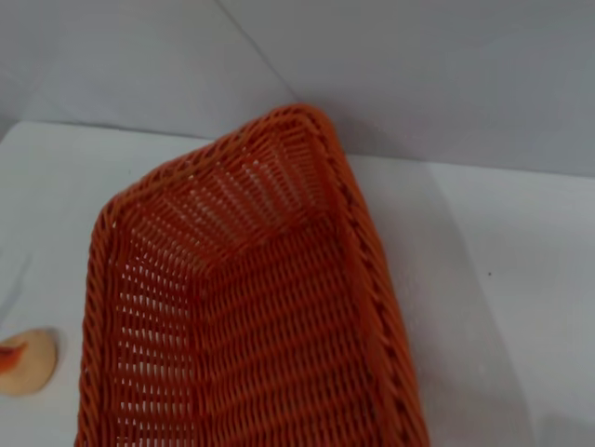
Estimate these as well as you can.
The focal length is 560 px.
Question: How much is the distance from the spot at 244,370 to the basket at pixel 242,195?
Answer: ~12.8 centimetres

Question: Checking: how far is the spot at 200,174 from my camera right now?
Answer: ~40.1 centimetres

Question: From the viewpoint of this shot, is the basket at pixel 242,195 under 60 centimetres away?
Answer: yes

